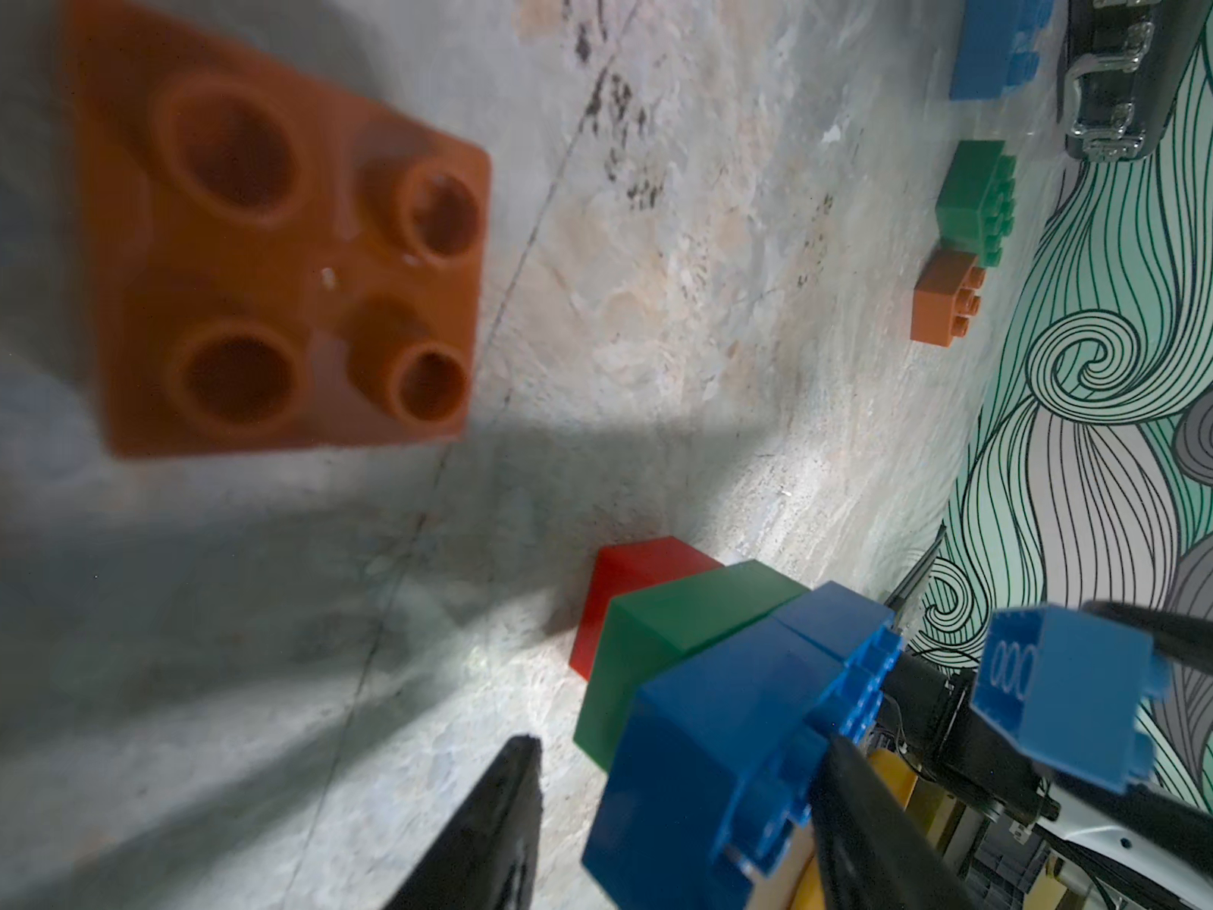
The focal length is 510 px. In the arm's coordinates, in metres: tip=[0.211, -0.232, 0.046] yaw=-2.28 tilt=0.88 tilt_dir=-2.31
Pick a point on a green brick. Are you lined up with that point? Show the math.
Green brick: at (976, 197)
Going straight down, the gripper lands at: (614, 705)
Error right in the picture ≈ 0.249 m
Error up in the picture ≈ 0.079 m
Picture right, in the arm's axes = (cos(yaw), sin(yaw)) = (cos(-2.28), sin(-2.28)) = (-0.651, -0.759)
Picture up, in the arm's axes = (-sin(yaw), cos(yaw)) = (0.759, -0.651)
Move = error right * picture right + error up * picture up = 0.249 * (-0.651, -0.759) + 0.079 * (0.759, -0.651) = (-0.102, -0.240) m
Target = tip + move = (0.211, -0.232) + (-0.102, -0.240) = (0.109, -0.472) m
Distance to move = sqrt((-0.102)^2 + (-0.240)^2) = 0.261 m
Lined up (within 0.02 m)? 0.261 >= 0.02, so no
